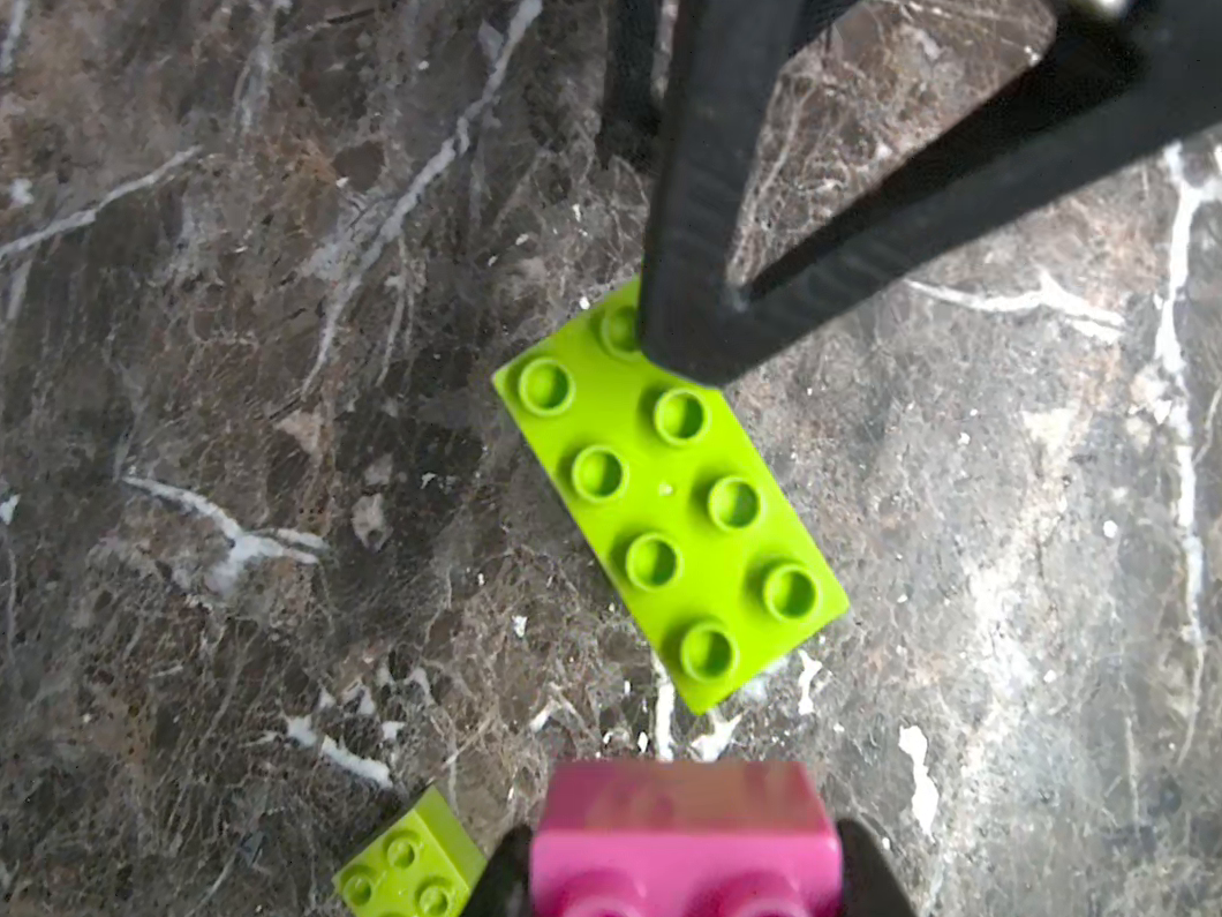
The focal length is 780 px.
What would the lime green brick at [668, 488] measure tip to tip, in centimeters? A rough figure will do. ~6 cm
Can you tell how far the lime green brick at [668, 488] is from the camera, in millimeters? ~129 mm
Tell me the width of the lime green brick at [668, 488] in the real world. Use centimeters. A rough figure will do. ~3 cm
